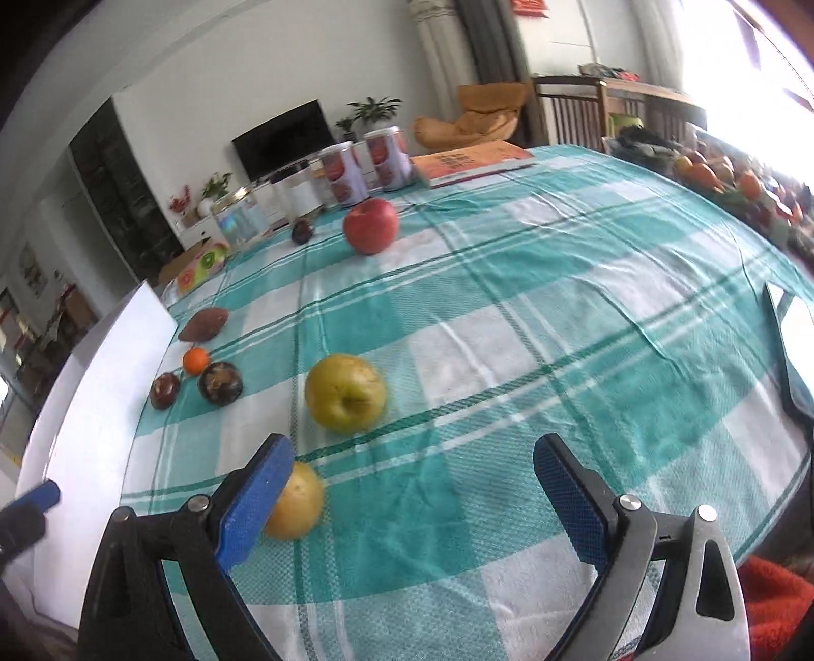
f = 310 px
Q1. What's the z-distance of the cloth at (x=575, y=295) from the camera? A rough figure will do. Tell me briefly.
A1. About 23 centimetres from the camera.

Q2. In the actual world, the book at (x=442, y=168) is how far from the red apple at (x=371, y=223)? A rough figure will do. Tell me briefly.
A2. About 25 centimetres.

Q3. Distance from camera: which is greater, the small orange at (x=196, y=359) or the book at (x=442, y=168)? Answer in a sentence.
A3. That's the book.

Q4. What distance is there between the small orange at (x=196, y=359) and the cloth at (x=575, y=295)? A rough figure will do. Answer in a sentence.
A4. I'd say 38 centimetres.

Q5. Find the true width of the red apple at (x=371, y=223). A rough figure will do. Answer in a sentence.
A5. It's about 7 centimetres across.

